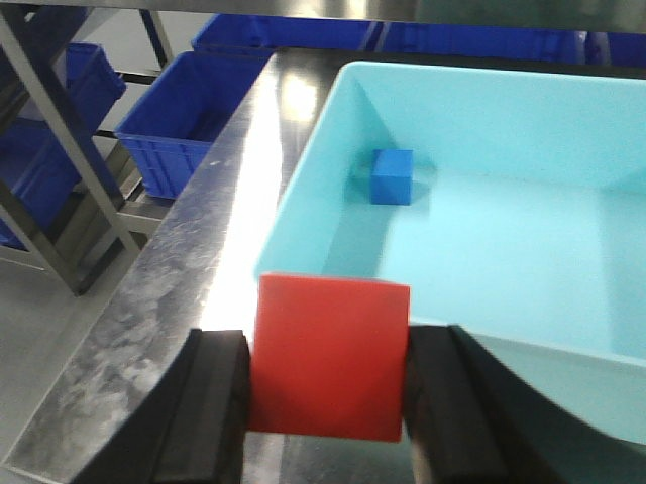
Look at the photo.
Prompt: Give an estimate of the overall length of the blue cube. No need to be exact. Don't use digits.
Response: Five centimetres.

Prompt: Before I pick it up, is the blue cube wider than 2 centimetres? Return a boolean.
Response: True

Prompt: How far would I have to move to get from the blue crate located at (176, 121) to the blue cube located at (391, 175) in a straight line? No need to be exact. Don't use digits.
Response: Eighty-four centimetres.

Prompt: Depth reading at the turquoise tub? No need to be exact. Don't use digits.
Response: Forty centimetres.

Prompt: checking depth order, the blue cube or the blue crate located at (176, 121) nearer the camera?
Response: The blue cube.

